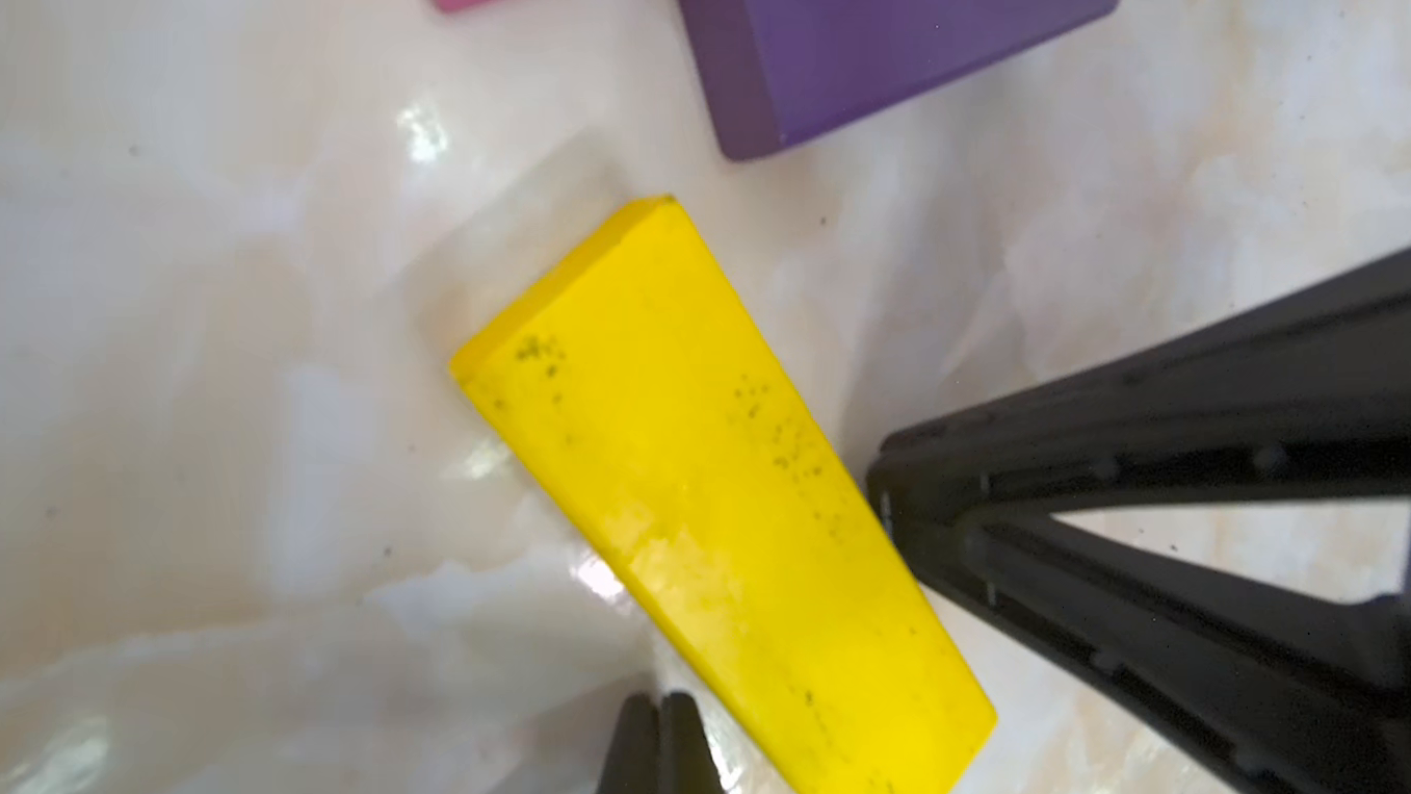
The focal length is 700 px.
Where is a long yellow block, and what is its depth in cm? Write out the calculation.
Pixel: (709, 512)
Edge pixels: (655, 621), (841, 467)
Size in pixels = sqrt((841 - 655)**2 + (621 - 467)**2) = 241 px
True size ~ 2.8 cm
Distance = focal length * true size / size in pixels = 700 * 2.8 / 241 = 8.1 cm
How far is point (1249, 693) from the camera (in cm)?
8.0
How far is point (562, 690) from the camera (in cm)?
9.2
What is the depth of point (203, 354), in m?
0.072
